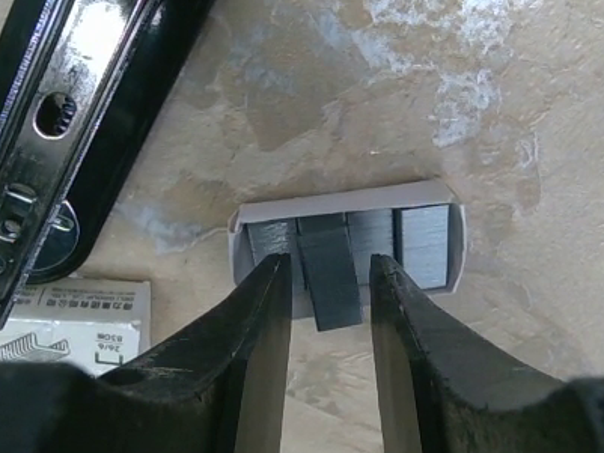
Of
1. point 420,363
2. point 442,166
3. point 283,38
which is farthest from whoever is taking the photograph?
point 442,166

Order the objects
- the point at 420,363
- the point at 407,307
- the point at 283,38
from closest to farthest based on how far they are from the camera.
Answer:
the point at 420,363 → the point at 407,307 → the point at 283,38

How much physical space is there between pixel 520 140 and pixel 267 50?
70 mm

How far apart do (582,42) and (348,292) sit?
85mm

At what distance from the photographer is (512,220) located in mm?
165

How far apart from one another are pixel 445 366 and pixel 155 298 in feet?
0.360

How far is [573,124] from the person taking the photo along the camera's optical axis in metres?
0.149

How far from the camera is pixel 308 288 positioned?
0.158m

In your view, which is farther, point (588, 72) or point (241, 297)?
point (588, 72)

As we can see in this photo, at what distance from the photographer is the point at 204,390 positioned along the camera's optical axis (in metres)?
0.066

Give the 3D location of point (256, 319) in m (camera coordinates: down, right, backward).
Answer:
(0.015, -0.007, -0.100)

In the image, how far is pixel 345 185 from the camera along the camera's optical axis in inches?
6.09

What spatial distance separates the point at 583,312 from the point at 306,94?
117 mm

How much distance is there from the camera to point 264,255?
0.157 meters

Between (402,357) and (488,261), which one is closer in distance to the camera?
(402,357)

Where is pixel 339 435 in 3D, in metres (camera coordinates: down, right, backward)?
(0.073, 0.013, -0.210)

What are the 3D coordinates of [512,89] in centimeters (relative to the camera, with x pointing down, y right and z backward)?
(-3.4, 5.2, -14.3)

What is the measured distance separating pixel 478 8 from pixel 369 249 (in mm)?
66

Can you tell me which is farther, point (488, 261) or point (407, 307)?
point (488, 261)

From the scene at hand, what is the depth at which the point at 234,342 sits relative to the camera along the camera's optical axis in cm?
9.0

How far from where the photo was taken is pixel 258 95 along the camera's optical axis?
0.457 feet

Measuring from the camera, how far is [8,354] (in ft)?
0.507

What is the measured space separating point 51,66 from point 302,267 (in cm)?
7.7
